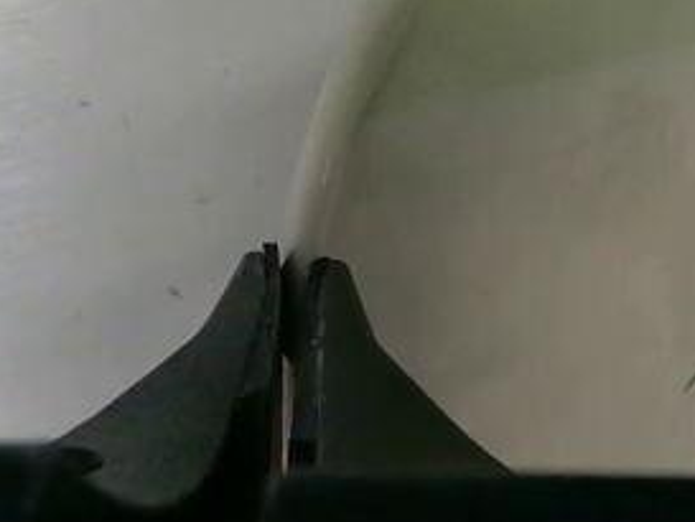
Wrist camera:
> Which sits further from the lens, the surface at (533, 421) or the surface at (355, 375)?
The surface at (533, 421)
> At what distance from the camera does the surface at (367, 36) appear (cm)?
15 cm
> Based on this photo, what's the distance between the surface at (161, 108) and the surface at (612, 80) (cm)?
11 cm
> The surface at (612, 80) is how far from the camera (cm)?
19 cm
> What depth would a depth sensor at the camera report for the surface at (416, 459) (cm)?
8 cm
> Distance, the surface at (367, 36) to the surface at (416, 459) (cm)?
9 cm
> What's the depth to the surface at (533, 416) (cm)?
20 cm
> How distant is the surface at (533, 416) from the surface at (355, 375) (cm)?
11 cm
